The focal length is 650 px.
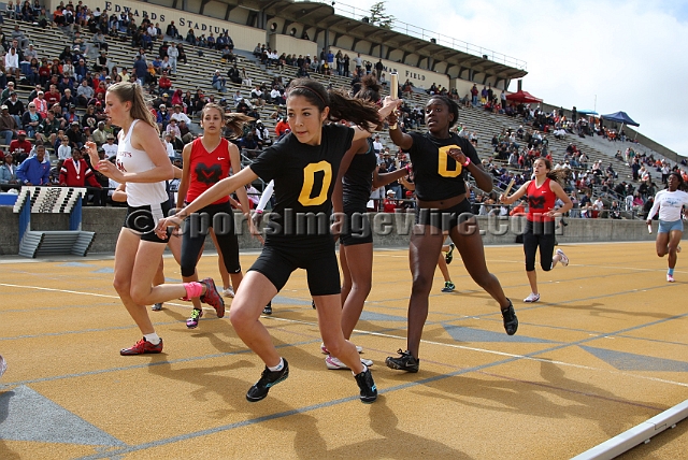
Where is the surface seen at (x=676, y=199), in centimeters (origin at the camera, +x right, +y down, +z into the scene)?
(646, -59, 1261)

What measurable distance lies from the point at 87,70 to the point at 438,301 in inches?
632

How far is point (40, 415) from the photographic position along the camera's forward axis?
375 cm

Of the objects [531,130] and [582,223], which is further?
[531,130]

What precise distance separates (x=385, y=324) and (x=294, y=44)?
33571mm

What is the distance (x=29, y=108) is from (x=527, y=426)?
16.0 m

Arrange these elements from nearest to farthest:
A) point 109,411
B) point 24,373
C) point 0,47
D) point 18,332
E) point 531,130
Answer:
point 109,411
point 24,373
point 18,332
point 0,47
point 531,130

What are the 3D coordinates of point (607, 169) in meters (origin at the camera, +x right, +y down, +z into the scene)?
(17.67, -4.07, 43.47)

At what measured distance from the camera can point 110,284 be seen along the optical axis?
9.91 meters

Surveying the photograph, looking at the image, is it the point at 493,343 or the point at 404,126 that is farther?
the point at 404,126

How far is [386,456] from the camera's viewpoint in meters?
3.31

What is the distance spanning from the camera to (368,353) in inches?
223

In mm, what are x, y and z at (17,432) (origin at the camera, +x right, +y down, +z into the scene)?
(-1744, 1083, 3471)

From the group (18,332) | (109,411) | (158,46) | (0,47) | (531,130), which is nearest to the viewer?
(109,411)

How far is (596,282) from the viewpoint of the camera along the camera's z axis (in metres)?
12.1

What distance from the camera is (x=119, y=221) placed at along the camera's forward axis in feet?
51.1

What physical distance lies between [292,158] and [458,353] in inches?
107

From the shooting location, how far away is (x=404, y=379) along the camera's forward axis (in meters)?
4.79

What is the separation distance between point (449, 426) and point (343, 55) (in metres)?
38.0

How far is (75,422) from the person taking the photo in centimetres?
364

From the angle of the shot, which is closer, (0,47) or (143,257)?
(143,257)

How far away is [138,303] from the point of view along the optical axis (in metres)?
5.17

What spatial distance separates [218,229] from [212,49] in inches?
1003
